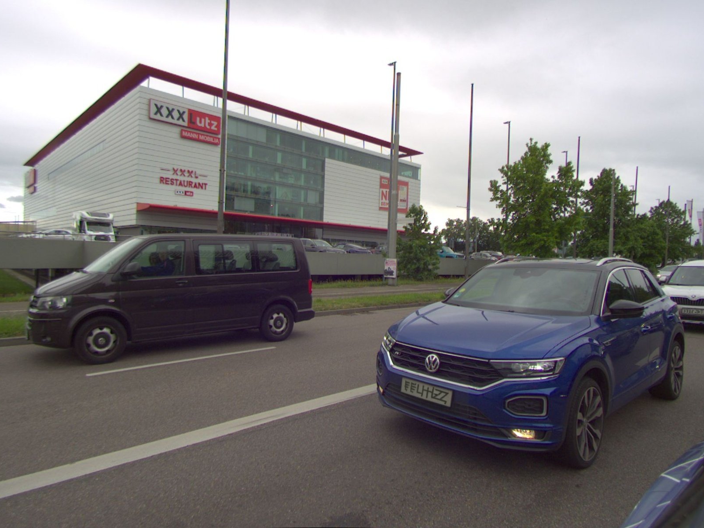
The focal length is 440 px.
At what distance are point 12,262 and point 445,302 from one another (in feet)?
67.8

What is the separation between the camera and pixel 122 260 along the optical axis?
6.39 metres

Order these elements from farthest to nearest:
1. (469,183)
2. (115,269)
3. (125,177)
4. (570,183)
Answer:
1. (125,177)
2. (570,183)
3. (469,183)
4. (115,269)

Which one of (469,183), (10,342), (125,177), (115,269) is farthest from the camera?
(125,177)

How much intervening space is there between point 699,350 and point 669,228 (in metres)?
67.9

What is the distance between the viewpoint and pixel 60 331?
5.84 metres

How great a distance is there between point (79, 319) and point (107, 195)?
82.8m

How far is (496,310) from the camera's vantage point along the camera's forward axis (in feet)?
12.9

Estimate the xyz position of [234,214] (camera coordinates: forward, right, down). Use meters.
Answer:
(73.47, -20.07, -8.03)

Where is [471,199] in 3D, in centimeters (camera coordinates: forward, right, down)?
(2626, 703, -370)

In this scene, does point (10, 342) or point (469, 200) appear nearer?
point (10, 342)

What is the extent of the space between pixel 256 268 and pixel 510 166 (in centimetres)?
3147

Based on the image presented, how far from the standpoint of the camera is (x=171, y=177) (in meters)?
70.9

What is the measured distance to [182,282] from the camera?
6.88 metres

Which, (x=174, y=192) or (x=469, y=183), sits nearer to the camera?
(x=469, y=183)

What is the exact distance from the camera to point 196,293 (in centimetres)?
703

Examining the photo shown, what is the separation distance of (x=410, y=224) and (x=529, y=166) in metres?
14.3

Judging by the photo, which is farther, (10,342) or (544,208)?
(544,208)

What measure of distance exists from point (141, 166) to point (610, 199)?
6375cm

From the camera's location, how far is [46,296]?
19.7 feet

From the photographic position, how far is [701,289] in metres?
10.3

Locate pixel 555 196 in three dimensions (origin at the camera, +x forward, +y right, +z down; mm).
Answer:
(33907, 15284, -4943)

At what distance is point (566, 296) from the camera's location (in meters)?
4.87
